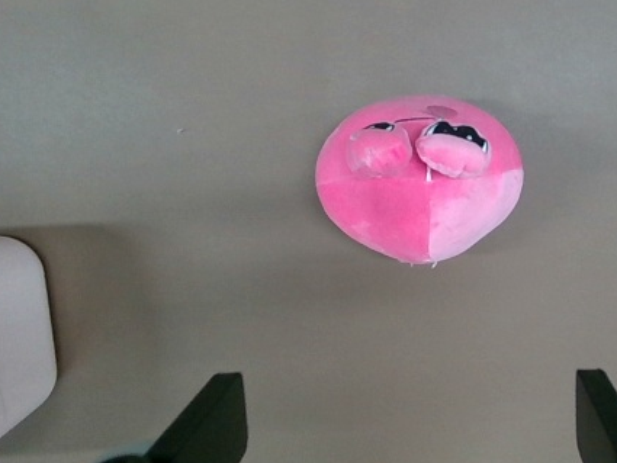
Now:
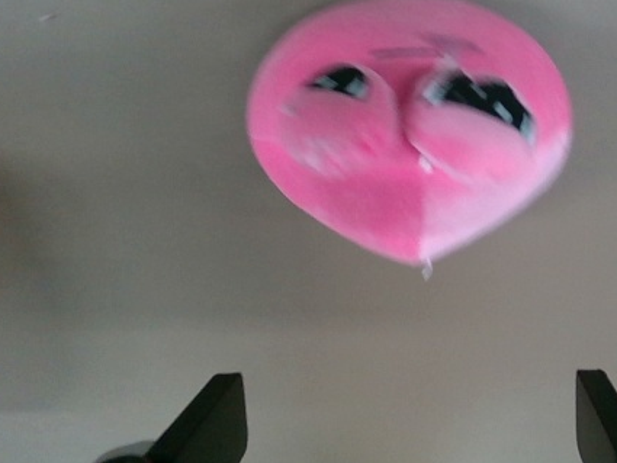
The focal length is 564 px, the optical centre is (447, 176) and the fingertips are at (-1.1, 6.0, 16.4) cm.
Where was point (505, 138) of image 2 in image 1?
[474, 149]
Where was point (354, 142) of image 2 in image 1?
[389, 150]
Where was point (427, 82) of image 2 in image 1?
[427, 128]
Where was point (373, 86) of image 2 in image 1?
[398, 129]
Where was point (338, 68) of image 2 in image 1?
[376, 124]
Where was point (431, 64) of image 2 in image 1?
[430, 122]
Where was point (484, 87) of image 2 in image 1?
[458, 130]
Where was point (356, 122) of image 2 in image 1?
[390, 141]
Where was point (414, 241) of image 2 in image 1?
[425, 239]
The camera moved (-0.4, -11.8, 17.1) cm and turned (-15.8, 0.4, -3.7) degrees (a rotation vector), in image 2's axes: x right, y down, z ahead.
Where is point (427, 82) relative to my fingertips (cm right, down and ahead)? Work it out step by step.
Same point in image 1: (427, 128)
Lens distortion: small
With the camera's turn undone = (427, 128) rotated by (15.8, -0.4, 3.7) degrees = (430, -38)
Disparity in y = -38 - 82 = -120 px
Pixels from centre = -38 - 176 = -214 px
Depth = (focal length · move down - pixels from centre · move ahead) / disparity = (564 · (-11.8) - (-214) · 17.1) / (-120) = (-6655.2 - (-3659.4)) / (-120) = -2995.8 / (-120) = 25.0 cm
Right of the camera = (x - centre x) · depth / focal length = (427 - 447) · 25.0 / 564 = -0.9 cm
Down from the camera = (y - centre y) · depth / focal length = (82 - 176) · 25.0 / 564 = -4.2 cm
Offset = (right, down, depth) - fingertips = (-0.9, -4.2, 25.0) - (-1.1, 6.0, 16.4) = (0.2, -10.2, 8.6) cm
Between the fingers? no
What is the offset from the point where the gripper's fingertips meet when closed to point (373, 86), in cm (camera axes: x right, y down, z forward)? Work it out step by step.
Same point in image 1: (398, 129)
Lens distortion: small
With the camera's turn undone = (398, 129) rotated by (15.8, -0.4, 3.7) degrees = (399, -39)
Disparity in y = -39 - 86 = -125 px
Pixels from centre = -39 - 176 = -215 px
Depth = (focal length · move down - pixels from centre · move ahead) / disparity = (564 · (-11.8) - (-215) · 17.1) / (-125) = (-6655.2 - (-3676.5)) / (-125) = -2978.7 / (-125) = 23.8 cm
Right of the camera = (x - centre x) · depth / focal length = (373 - 447) · 23.8 / 564 = -3.1 cm
Down from the camera = (y - centre y) · depth / focal length = (86 - 176) · 23.8 / 564 = -3.8 cm
Offset = (right, down, depth) - fingertips = (-3.1, -3.8, 23.8) - (-1.1, 6.0, 16.4) = (-2.0, -9.8, 7.4) cm
Between the fingers? no
